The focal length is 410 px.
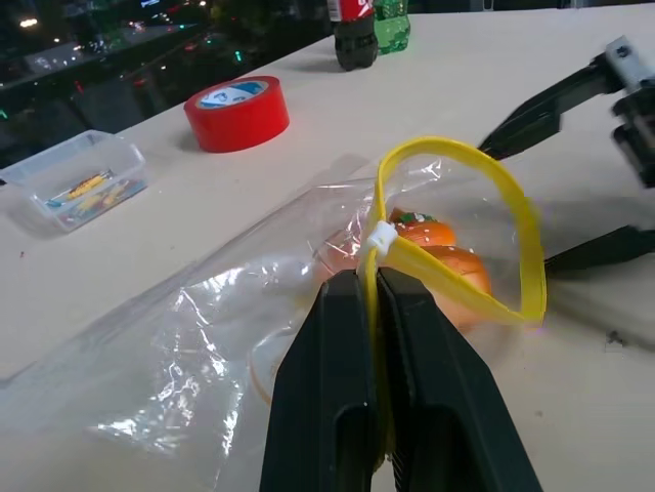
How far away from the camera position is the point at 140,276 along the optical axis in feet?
0.880

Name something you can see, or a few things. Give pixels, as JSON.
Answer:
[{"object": "clear plastic bag", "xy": [235, 317]}]

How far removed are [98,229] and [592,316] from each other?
14.00 inches

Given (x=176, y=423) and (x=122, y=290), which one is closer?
(x=176, y=423)

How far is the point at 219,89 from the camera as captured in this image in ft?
1.485

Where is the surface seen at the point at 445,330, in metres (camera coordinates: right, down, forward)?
(0.020, 0.014, 0.069)

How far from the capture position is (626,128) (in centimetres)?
18.6

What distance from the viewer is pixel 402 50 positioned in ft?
1.895

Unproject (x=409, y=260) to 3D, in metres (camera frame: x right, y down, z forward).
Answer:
(0.022, 0.003, 0.111)

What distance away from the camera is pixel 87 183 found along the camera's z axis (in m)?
0.394

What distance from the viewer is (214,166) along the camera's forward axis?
39.6 centimetres

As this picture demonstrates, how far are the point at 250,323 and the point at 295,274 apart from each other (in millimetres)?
37

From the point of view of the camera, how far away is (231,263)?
247 millimetres

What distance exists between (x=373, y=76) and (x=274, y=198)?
0.286m

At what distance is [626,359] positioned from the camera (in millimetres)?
161

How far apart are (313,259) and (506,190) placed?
10.8 cm

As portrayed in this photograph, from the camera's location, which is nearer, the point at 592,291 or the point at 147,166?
the point at 592,291
